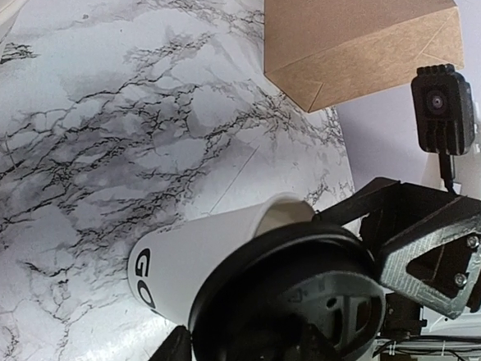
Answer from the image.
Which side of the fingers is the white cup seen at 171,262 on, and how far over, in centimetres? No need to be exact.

4 cm to the left

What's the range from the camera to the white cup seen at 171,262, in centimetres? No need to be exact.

14 cm

